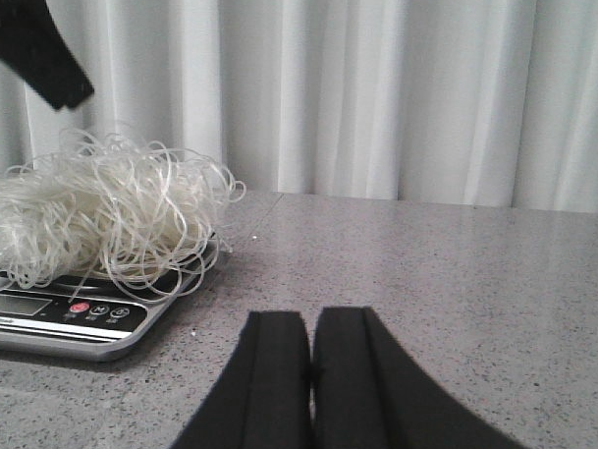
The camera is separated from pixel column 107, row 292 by 35 centimeters.
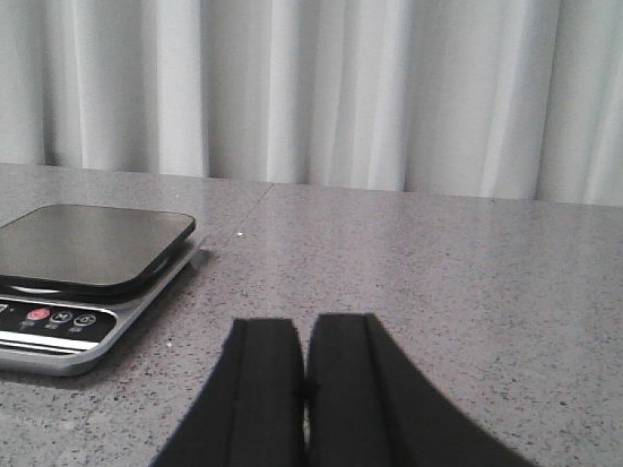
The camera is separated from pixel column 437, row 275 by 47 centimeters.
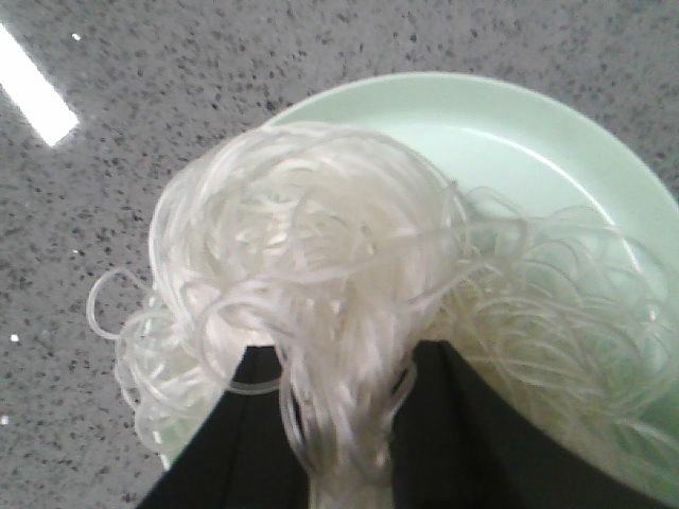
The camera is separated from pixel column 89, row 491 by 19 centimeters.
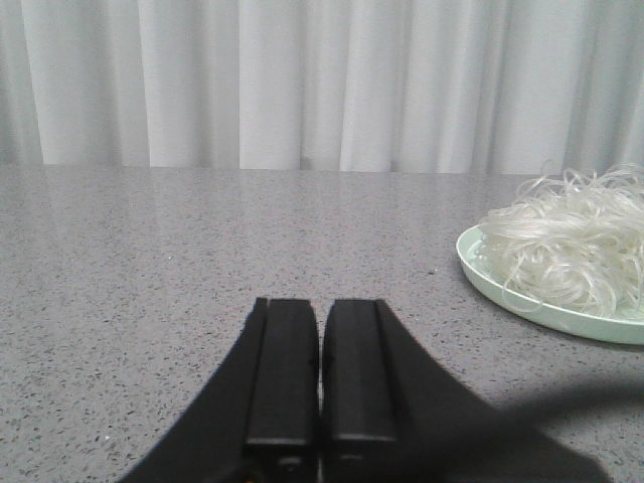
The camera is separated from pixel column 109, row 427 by 23 centimeters.
